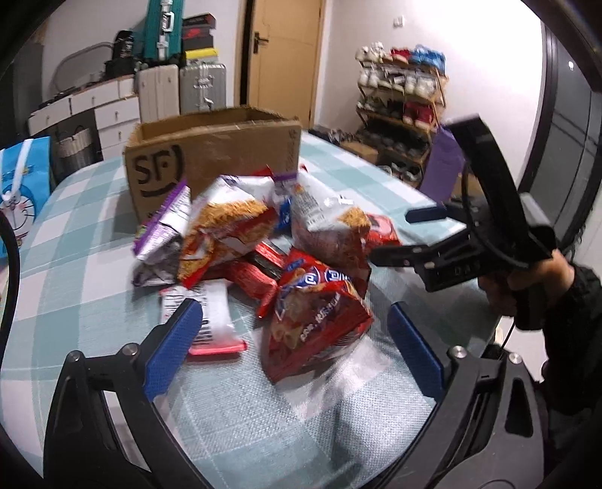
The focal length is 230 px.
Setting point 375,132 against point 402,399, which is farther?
point 375,132

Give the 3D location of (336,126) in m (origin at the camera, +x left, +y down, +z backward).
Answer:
(-0.633, -1.600, -3.131)

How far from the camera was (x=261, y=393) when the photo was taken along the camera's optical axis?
0.18 metres

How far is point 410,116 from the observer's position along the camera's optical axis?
1781 mm

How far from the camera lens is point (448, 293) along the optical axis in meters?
0.28

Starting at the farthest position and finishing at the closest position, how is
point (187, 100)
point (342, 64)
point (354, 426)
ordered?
point (342, 64) > point (187, 100) > point (354, 426)

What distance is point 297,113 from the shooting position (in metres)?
3.21

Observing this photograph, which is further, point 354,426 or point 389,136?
point 389,136

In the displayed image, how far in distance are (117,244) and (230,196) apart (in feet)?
0.82

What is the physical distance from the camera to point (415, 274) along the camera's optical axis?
1.018 ft

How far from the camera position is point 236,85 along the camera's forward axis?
2634 mm

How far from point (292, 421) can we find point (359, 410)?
64 millimetres

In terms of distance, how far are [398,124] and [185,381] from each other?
8.610 ft

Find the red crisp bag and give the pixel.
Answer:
(315, 316)

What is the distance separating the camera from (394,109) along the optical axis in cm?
195.8

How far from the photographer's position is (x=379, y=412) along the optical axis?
0.16 m

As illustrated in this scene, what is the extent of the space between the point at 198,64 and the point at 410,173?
2.52 metres

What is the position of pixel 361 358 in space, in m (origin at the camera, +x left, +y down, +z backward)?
(-0.070, 0.128, -0.209)
